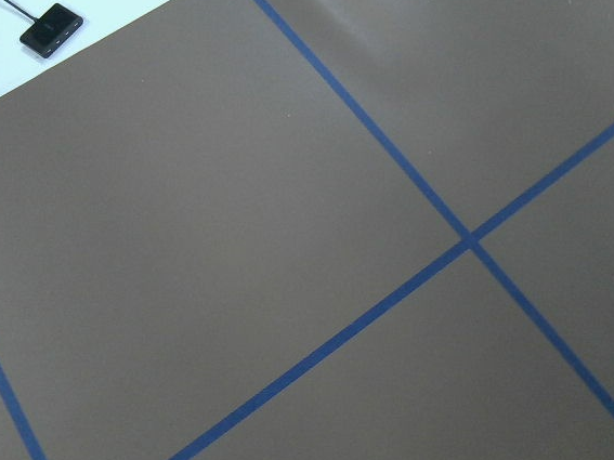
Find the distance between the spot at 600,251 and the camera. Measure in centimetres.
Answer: roughly 46.1 centimetres
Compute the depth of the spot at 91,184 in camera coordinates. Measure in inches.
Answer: roughly 18.7 inches
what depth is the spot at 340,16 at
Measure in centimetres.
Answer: roughly 53.8 centimetres
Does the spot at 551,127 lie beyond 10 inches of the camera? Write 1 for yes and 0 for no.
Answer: 1
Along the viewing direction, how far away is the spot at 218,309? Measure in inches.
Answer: roughly 17.4 inches
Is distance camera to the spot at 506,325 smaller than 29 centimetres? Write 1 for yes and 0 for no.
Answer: 0
